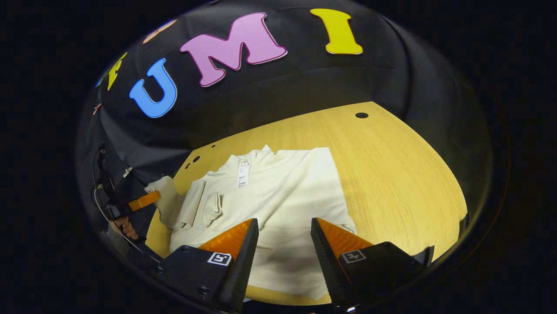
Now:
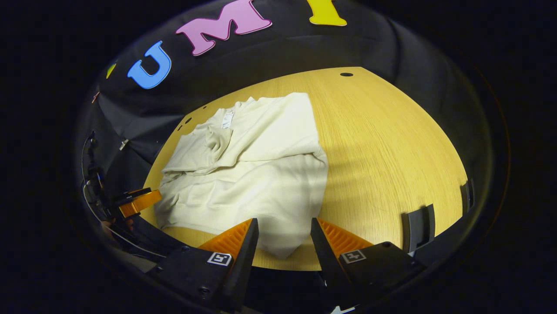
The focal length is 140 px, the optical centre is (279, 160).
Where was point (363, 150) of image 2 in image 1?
[387, 219]
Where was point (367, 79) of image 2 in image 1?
[382, 120]
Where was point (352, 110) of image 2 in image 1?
[376, 170]
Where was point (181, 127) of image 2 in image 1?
[189, 165]
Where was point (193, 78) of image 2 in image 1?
[201, 113]
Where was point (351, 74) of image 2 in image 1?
[366, 114]
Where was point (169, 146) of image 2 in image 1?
[176, 184]
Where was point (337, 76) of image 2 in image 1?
[353, 119]
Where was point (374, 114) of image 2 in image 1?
[397, 173]
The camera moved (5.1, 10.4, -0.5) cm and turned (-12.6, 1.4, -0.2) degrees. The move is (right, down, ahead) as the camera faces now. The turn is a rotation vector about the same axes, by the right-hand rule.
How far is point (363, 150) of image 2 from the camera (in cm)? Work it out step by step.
Same point in image 1: (387, 219)
Lens distortion: too large to triangulate
Depth by eye ~ 21.4 cm
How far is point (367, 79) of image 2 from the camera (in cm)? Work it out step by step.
Same point in image 1: (382, 120)
Lens distortion: too large to triangulate
Depth by eye ~ 37.2 cm
